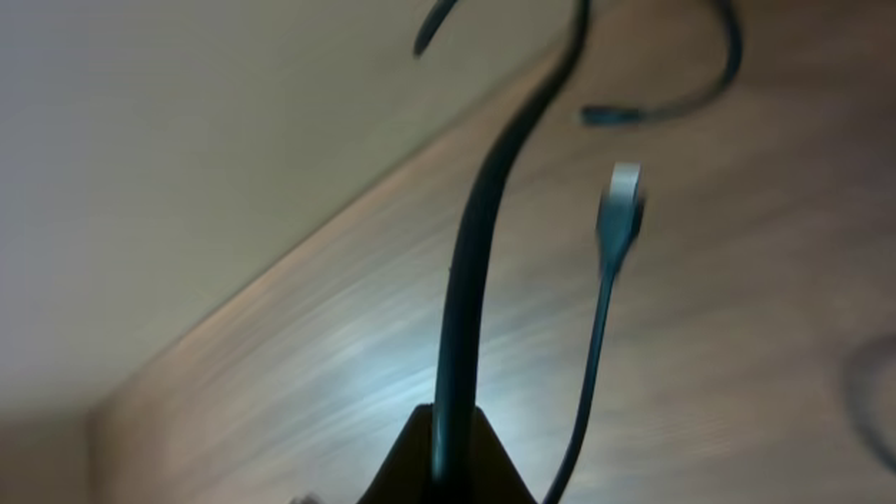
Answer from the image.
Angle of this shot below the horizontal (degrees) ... 56 degrees
